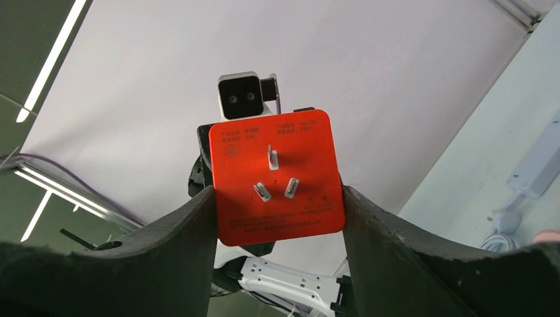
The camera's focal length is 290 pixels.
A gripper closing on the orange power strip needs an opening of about 6 cm.
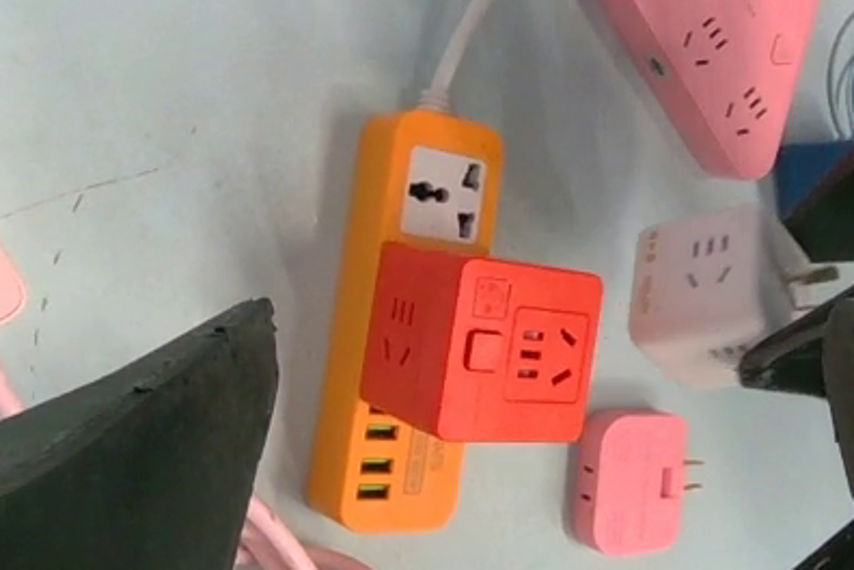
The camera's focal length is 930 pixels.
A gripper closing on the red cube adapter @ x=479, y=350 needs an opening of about 8 cm.
